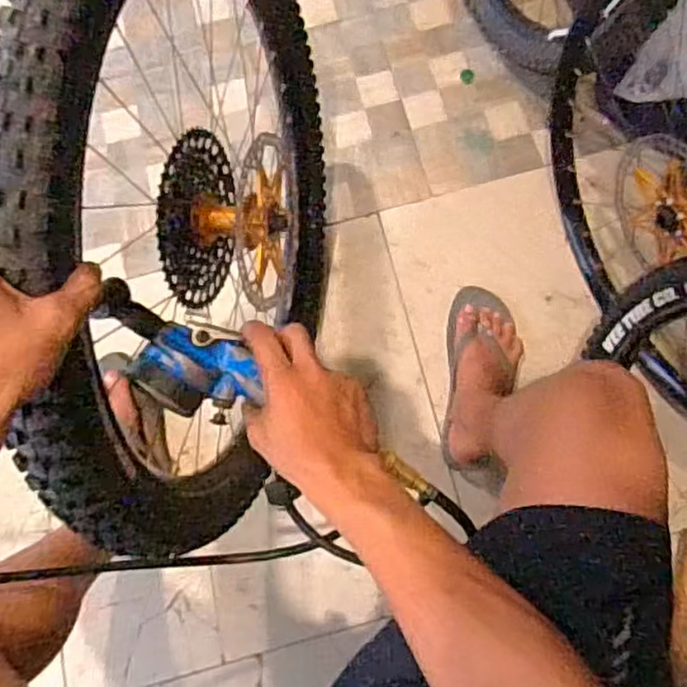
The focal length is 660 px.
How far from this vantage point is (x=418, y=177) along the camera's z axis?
110.9 centimetres

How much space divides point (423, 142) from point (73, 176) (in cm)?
78.5

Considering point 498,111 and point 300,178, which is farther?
point 498,111

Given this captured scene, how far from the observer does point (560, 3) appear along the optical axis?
103.7cm

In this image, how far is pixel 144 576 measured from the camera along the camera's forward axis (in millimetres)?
1022

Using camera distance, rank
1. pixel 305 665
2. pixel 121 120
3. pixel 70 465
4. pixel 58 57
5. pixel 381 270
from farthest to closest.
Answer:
pixel 121 120 > pixel 381 270 > pixel 305 665 > pixel 70 465 > pixel 58 57

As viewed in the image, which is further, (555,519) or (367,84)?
(367,84)

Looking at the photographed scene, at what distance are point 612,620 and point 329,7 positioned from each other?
44.07 inches

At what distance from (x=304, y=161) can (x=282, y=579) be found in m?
0.615

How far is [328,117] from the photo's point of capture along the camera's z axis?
44.92 inches

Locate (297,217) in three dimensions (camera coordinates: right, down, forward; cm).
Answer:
(-6.9, -19.7, 101.5)

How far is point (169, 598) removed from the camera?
1.014 meters

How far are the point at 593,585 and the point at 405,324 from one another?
600mm

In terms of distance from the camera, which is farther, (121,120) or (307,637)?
(121,120)

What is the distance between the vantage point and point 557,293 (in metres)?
1.049

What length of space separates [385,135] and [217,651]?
836mm

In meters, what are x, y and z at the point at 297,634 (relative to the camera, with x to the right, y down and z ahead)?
(-0.060, 0.401, 0.992)

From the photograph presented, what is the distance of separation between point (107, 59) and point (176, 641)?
970 millimetres

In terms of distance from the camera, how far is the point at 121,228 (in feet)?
3.933

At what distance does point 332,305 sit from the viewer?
3.550 feet

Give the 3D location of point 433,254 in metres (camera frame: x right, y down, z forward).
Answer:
(0.152, -0.152, 1.098)

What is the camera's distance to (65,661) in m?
1.024

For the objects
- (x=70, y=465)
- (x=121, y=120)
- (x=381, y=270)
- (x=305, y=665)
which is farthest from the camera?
(x=121, y=120)
